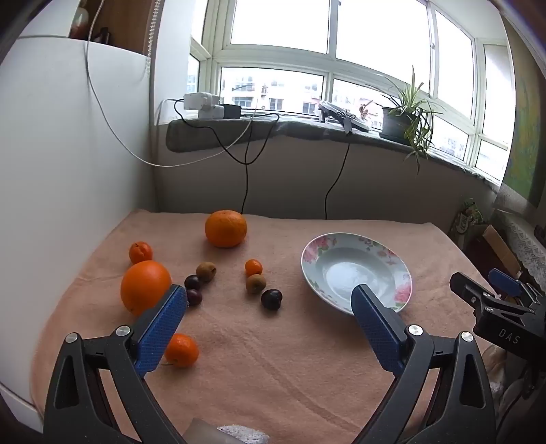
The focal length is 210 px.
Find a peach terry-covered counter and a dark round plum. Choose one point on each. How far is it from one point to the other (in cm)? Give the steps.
Peach terry-covered counter: pixel (273, 359), depth ≈ 19.0 cm
Dark round plum: pixel (271, 299), depth ≈ 24.7 cm
Gap in the image plane ≈ 5.1 cm
Depth gap = 24.7 − 19.0 = 5.7 cm
Total distance = √(gap in the image plane² + depth gap²) = √(5.1² + 5.7²) = 7.6 cm
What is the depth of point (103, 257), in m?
0.28
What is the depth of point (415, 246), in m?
0.39
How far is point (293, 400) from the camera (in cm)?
15.0
